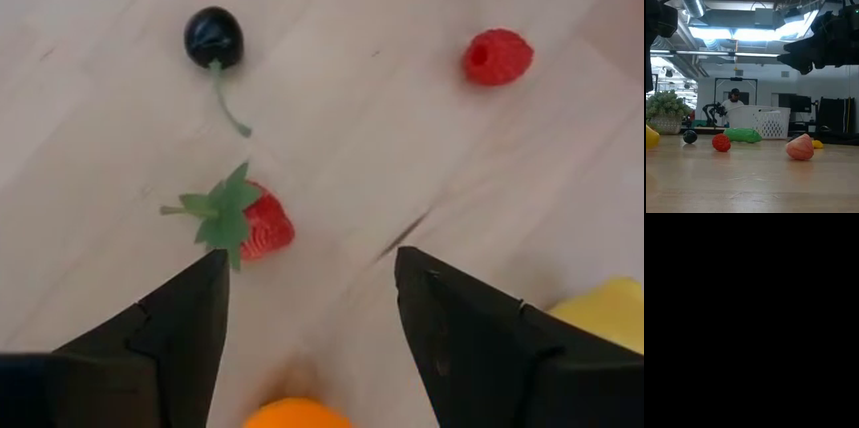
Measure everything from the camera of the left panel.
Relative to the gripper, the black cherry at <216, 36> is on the left.
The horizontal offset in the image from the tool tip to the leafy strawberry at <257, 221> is 1.3cm to the left.
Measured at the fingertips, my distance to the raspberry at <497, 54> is 13.1cm.
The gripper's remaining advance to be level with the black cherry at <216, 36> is 8.4cm.
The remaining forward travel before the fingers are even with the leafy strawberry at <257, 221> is 5.1cm.
